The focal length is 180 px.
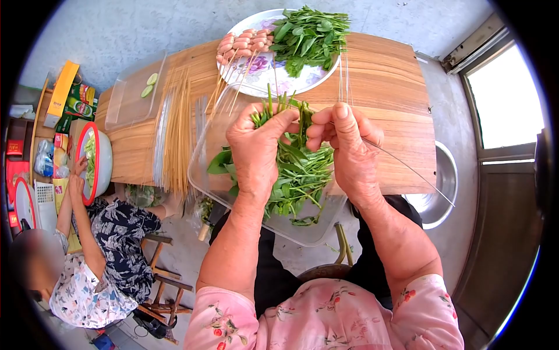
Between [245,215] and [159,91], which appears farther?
[159,91]

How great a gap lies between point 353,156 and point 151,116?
0.653 meters

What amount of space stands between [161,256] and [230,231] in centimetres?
99.9

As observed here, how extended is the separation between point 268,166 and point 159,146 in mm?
466

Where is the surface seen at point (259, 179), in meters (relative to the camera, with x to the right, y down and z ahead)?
(-0.019, 0.006, 0.210)

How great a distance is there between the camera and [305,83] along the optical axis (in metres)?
0.417

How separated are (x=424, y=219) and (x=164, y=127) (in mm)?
1155

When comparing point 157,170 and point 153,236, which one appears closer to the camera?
point 157,170

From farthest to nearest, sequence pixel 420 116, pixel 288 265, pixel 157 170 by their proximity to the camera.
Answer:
1. pixel 288 265
2. pixel 157 170
3. pixel 420 116

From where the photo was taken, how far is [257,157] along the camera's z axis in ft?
0.668

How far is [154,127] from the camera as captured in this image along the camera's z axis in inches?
19.53

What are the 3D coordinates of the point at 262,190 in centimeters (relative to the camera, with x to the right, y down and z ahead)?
(-1.6, 2.0, 21.7)

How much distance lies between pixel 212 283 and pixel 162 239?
2.759 ft

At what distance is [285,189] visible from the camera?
0.388m

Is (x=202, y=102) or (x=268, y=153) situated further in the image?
(x=202, y=102)

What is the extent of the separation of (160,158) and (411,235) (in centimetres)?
65.1

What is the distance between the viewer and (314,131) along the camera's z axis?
199 mm

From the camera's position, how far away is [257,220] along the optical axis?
234 millimetres

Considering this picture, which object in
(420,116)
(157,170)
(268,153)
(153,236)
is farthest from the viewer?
(153,236)

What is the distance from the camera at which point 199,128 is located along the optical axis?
1.515 feet

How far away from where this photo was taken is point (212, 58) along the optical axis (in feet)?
1.565

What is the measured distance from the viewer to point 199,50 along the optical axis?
1.570ft

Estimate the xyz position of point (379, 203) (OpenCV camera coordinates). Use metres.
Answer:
(0.128, 0.036, 0.192)
